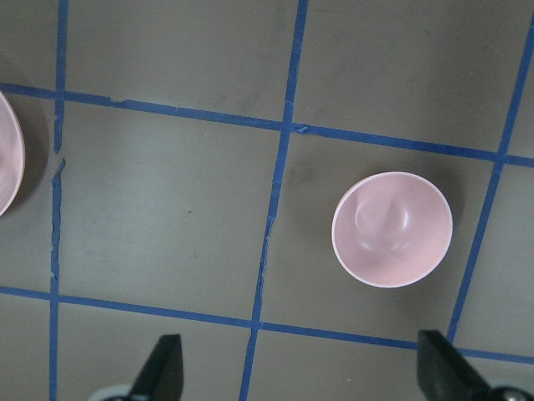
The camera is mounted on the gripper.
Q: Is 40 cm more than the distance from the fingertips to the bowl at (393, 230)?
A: yes
